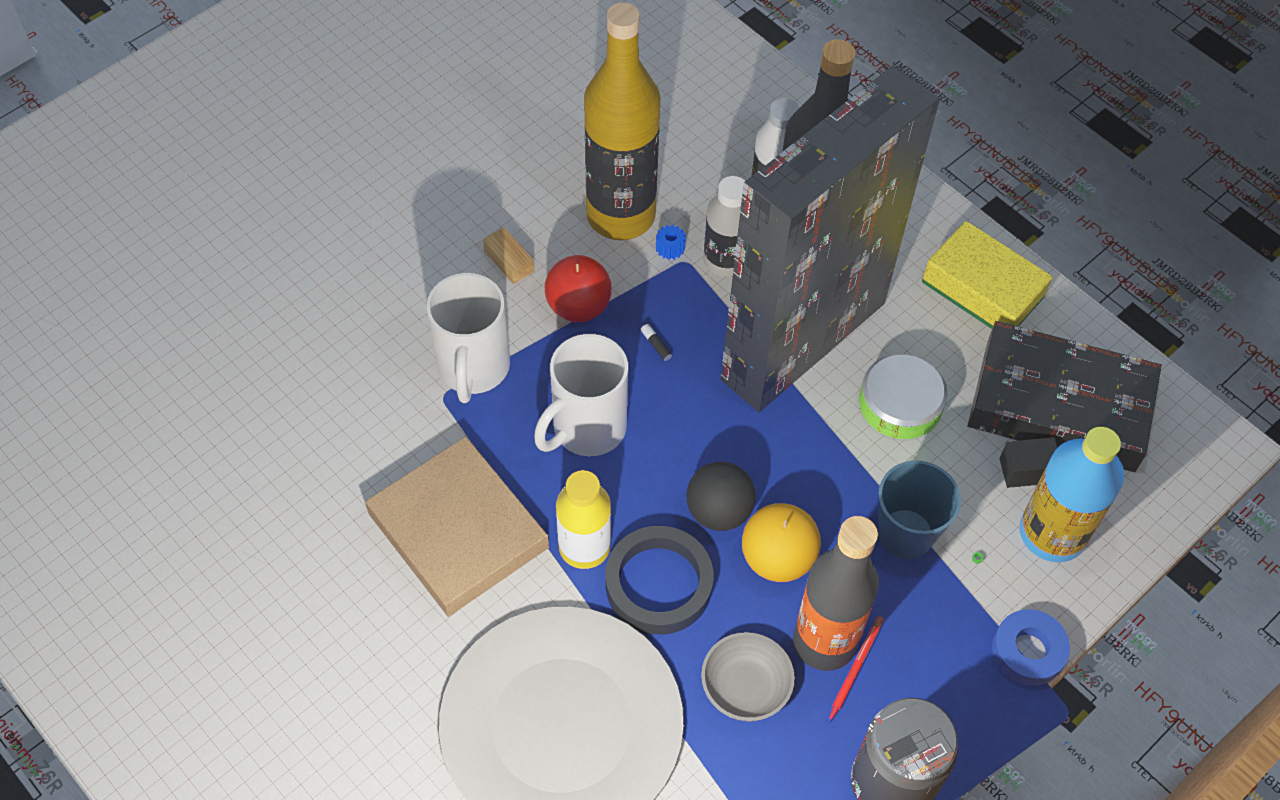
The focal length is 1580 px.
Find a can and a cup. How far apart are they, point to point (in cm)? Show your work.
Can: pixel (902, 396), depth ≈ 157.2 cm
Cup: pixel (915, 507), depth ≈ 153.4 cm
Difference across the image ≈ 10.8 cm
Depth difference = 157.2 - 153.4 = 3.8 cm
Total distance = √(difference across the image² + depth difference²) = √(10.8² + 3.8²) = 11.4 cm
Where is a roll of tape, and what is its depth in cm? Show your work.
Pixel: (1042, 632)
Opposite edges: (997, 631), (1064, 664)
Apparent span = √((1064 - 997)² + (664 - 631)²) = 75 px
Actual span ≈ 6.7 cm
Distance from the camera = focal length × actual span / apparent span = 1580 × 6.7 / 75 = 141.1 cm
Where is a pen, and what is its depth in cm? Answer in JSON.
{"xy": [856, 666], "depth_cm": 145.5}
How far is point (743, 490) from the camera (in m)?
1.49
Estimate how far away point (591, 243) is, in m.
1.70
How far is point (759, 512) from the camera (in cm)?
148.0
